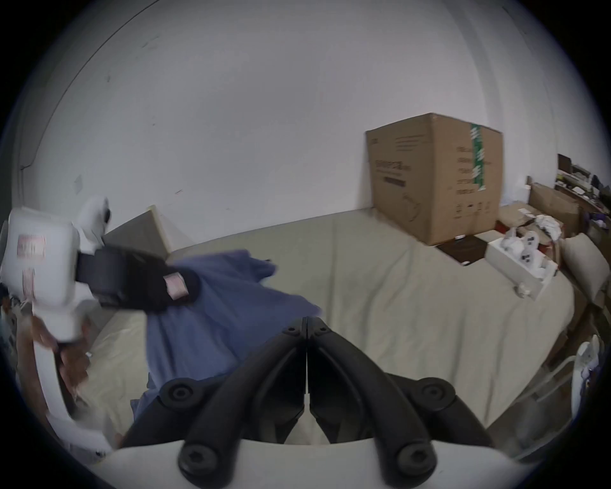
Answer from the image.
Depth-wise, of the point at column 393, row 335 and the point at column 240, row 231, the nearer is the point at column 393, row 335.
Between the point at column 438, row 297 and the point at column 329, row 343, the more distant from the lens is the point at column 438, row 297.
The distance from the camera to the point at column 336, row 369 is 6.4 cm.
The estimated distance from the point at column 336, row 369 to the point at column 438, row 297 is 49.1 cm.
